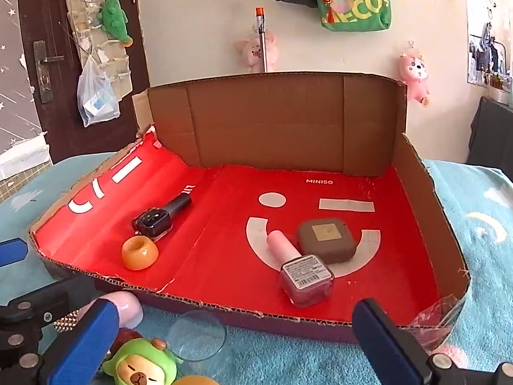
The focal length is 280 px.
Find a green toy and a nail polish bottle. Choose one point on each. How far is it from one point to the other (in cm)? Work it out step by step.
Green toy: at (113, 20), depth ≈ 96.5 cm
Nail polish bottle: at (306, 281), depth ≈ 19.7 cm
Difference in the image plane ≈ 111.9 cm
Depth difference = 96.5 - 19.7 = 76.8 cm
Distance = √(difference in the image plane² + depth difference²) = √(111.9² + 76.8²) = 135.7 cm
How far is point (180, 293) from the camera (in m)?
0.224
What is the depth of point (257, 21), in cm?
105.0
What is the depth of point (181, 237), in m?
0.288
